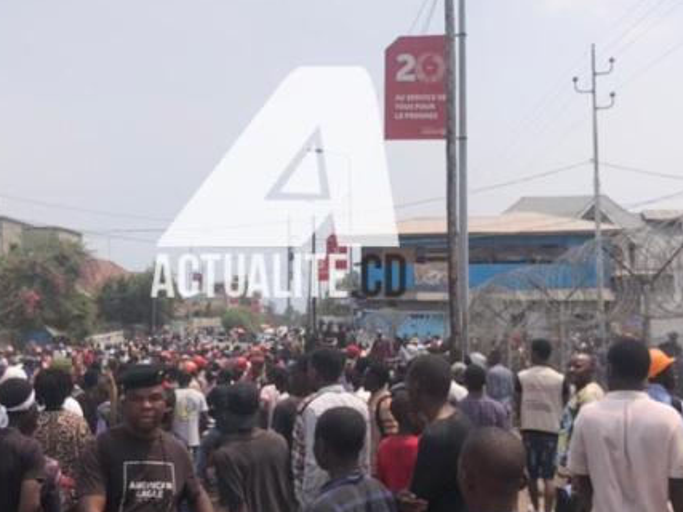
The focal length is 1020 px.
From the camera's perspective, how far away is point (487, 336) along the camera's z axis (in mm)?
22597

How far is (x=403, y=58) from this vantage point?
48.2 feet

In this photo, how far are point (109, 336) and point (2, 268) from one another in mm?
5934

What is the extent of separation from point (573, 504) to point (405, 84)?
8.06m

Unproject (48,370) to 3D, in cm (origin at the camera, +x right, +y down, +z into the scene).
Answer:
(-185, 73, 635)

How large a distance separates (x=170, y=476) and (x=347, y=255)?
3222cm

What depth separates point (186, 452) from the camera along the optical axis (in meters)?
4.39

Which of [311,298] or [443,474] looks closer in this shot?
[443,474]

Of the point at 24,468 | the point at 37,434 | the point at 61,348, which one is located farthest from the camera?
the point at 61,348

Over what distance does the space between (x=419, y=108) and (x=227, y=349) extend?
688 inches

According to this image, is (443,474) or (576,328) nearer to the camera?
(443,474)

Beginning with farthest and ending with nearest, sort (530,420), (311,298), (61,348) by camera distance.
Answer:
1. (311,298)
2. (61,348)
3. (530,420)

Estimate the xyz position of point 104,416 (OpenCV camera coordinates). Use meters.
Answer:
(-2.40, 1.64, 10.25)

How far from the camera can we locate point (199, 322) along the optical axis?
73.3 meters

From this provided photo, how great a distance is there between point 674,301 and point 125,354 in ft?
41.9

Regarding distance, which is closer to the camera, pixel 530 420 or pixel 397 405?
pixel 397 405

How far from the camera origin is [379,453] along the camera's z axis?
208 inches

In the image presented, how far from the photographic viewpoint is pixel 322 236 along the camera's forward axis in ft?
151

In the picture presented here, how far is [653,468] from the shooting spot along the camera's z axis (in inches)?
184

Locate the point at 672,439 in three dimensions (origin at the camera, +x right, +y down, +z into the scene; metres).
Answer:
(1.44, 0.80, 4.66)

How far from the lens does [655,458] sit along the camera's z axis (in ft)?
15.3

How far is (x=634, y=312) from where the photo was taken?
1546 centimetres

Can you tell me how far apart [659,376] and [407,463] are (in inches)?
79.7
